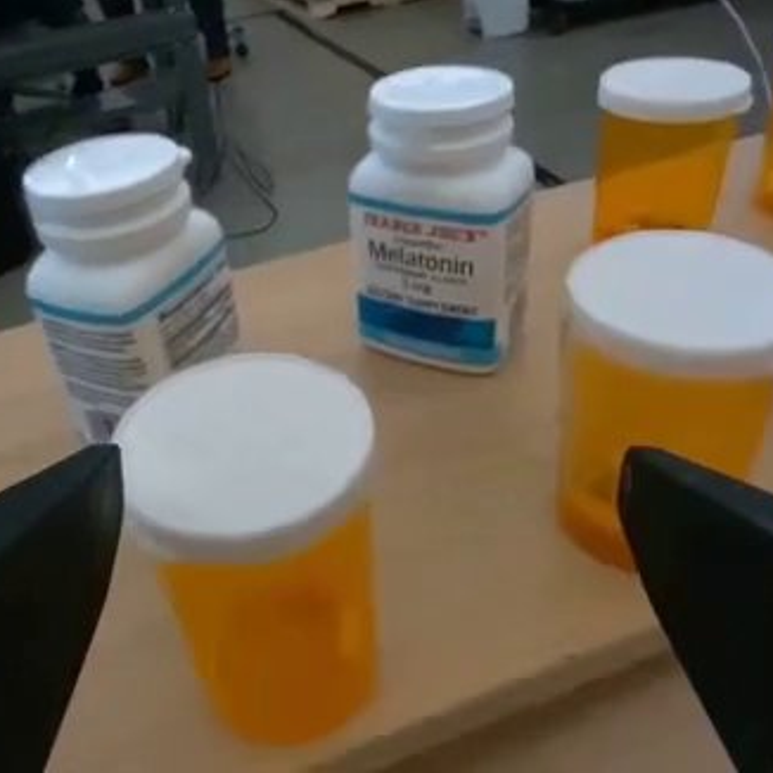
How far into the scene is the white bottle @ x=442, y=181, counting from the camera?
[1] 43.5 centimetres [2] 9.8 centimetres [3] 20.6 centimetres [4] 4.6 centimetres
3
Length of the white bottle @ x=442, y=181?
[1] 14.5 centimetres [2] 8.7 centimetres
2
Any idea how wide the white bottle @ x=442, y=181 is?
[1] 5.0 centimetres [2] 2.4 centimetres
1
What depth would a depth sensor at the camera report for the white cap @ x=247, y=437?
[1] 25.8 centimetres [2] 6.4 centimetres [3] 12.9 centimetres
3
